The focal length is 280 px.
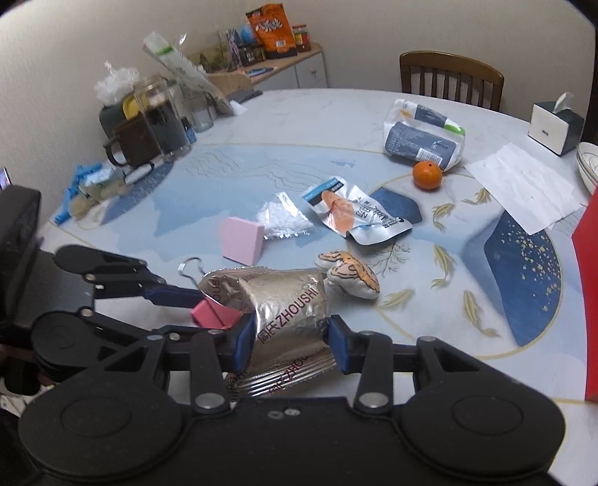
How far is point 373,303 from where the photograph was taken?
22.6 cm

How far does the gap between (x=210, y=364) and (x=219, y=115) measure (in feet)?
2.24

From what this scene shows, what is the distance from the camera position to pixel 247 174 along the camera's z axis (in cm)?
39.7

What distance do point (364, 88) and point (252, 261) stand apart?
1206 mm

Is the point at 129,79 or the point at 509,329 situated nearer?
the point at 509,329

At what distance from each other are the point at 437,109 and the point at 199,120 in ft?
1.72

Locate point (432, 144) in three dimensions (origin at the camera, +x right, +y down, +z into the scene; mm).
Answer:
(184, -147, 314)

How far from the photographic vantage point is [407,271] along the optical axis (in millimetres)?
239

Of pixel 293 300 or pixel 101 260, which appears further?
pixel 101 260

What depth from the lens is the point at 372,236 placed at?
25.4 cm

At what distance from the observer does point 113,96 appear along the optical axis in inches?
20.06

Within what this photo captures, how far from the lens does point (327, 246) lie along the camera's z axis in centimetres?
27.7

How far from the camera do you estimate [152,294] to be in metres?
0.20

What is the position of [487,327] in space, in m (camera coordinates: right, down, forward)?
(0.161, 0.060, 0.186)

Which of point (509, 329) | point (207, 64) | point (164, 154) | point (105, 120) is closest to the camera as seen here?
point (509, 329)

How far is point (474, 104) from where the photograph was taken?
2.826ft

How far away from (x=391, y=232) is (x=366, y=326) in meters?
0.10

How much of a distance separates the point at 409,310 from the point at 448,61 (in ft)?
3.74

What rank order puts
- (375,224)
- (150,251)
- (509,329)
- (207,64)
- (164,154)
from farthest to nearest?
(207,64)
(164,154)
(150,251)
(375,224)
(509,329)

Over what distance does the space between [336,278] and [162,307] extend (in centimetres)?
18.1

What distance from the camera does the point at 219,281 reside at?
16.4 cm

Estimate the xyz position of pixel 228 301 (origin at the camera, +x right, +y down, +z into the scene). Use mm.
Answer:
(-39, 27, 163)
